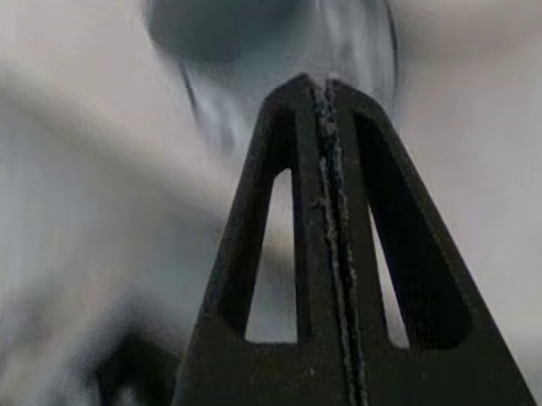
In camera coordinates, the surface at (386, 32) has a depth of 419 millimetres.
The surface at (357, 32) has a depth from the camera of 412 millimetres.
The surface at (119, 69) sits 487 millimetres from the camera.
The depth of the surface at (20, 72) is 503 millimetres.
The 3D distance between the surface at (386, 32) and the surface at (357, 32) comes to 18 millimetres.
